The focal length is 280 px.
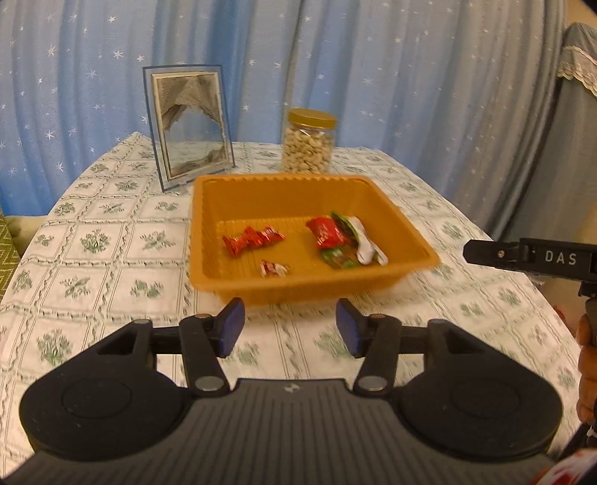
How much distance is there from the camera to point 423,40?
706mm

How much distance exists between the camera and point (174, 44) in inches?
22.24

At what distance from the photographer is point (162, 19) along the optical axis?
511mm

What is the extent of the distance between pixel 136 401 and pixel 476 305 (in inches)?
16.07

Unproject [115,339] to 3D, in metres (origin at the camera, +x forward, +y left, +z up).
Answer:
(0.075, 0.059, -0.034)

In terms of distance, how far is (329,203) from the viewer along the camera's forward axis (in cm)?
44.1

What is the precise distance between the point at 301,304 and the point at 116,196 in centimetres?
37.7

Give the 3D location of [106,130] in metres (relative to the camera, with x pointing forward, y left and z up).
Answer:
(0.647, 0.547, 0.313)

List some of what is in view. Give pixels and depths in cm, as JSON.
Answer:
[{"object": "orange tray", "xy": [283, 194], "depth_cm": 41.3}, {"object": "tablecloth", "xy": [111, 238], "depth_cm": 33.8}, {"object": "nut jar", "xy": [308, 143], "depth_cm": 49.5}, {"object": "snacks", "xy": [328, 232], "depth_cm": 36.3}]

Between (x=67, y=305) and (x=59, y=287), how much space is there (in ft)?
0.12

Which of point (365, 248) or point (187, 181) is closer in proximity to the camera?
point (365, 248)

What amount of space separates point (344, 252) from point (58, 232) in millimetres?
437

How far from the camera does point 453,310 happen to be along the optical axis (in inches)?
12.37

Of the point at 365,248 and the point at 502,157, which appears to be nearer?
the point at 365,248

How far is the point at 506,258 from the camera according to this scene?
0.15m

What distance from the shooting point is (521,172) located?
0.99 metres

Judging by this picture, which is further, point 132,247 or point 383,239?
point 383,239

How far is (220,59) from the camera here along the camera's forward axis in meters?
0.65
